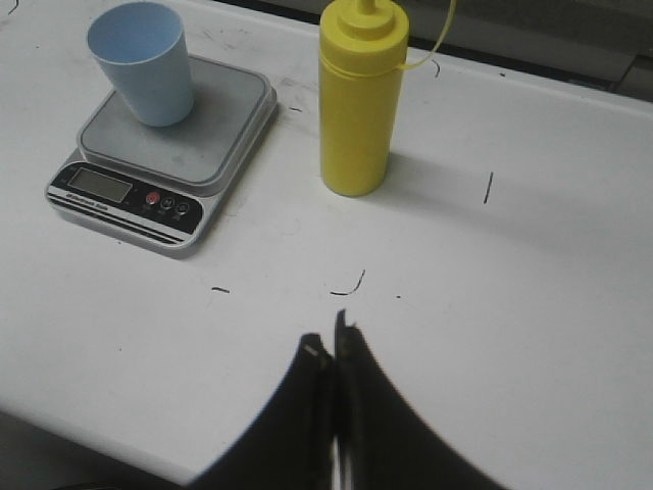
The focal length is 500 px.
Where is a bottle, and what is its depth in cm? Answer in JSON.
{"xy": [363, 33], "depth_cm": 32.6}
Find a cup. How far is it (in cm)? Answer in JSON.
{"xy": [137, 43], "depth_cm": 43.2}
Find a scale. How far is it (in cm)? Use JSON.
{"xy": [141, 184], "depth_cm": 44.5}
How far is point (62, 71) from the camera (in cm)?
54.8
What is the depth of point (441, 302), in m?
0.413
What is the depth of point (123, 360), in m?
0.386
